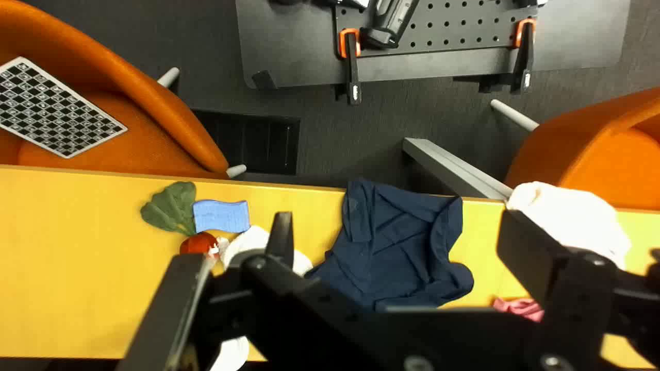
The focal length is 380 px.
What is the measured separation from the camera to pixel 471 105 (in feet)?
5.145

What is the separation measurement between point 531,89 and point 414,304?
113.6cm

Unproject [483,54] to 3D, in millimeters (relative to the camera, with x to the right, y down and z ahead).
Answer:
(266, -230, 656)

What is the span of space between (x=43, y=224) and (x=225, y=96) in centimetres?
82.5

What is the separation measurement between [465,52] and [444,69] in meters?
0.044

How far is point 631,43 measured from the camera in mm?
1519

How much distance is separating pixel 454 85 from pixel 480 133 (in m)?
0.242

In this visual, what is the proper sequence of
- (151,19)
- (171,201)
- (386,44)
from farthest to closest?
(151,19) > (171,201) > (386,44)

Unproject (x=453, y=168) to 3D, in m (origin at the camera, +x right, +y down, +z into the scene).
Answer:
(0.381, -0.055, 1.171)

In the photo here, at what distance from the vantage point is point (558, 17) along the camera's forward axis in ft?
2.145

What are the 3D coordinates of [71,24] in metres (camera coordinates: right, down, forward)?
(-0.924, -0.581, 1.356)

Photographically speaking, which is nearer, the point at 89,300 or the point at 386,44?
the point at 386,44

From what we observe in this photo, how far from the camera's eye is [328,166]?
1.609 metres

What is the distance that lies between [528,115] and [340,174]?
0.824m

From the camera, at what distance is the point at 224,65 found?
1.437 meters

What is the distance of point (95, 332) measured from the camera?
2.907 ft

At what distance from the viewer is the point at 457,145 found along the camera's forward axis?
5.325ft

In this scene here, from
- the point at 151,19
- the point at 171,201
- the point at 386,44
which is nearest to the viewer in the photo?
the point at 386,44

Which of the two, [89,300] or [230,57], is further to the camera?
[230,57]

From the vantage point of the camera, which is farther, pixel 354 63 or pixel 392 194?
pixel 392 194

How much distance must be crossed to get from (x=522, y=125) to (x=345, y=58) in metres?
1.012

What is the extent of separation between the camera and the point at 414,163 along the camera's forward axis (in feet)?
5.377

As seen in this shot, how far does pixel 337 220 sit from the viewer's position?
836mm
